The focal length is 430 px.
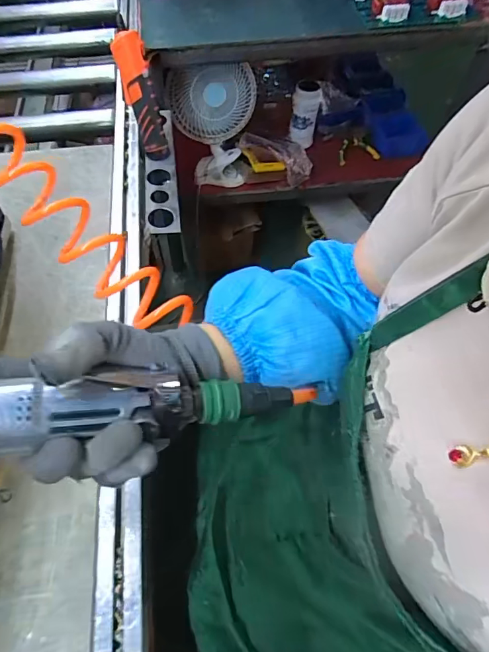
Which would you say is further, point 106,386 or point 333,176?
point 333,176

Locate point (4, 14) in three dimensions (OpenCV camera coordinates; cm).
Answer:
(-55.1, -72.0, 85.1)

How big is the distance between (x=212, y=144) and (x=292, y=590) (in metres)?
0.932

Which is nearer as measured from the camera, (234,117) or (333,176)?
(234,117)

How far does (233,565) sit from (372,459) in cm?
28.7

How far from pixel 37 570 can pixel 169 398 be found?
0.258m

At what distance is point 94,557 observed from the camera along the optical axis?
1.344 ft

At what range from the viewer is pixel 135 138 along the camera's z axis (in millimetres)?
655

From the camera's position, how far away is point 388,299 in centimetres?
29.0

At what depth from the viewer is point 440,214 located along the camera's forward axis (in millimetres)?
254

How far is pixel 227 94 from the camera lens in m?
0.922

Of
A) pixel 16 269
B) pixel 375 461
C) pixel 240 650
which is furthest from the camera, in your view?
pixel 16 269

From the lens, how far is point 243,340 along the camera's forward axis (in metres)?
0.325

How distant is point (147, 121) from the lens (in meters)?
0.641

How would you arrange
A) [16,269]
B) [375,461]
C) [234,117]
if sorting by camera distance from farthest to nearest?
1. [234,117]
2. [16,269]
3. [375,461]

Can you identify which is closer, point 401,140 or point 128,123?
point 128,123

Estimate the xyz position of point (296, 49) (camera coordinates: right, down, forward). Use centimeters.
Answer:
(10.4, -56.3, 81.8)

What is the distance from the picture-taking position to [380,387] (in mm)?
283

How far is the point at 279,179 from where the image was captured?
112.5 centimetres

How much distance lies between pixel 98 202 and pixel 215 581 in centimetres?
49.5

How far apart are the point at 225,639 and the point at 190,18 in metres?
0.990

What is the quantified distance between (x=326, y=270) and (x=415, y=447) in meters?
0.152

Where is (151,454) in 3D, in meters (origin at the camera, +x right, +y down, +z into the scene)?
(-0.052, 0.066, 0.243)
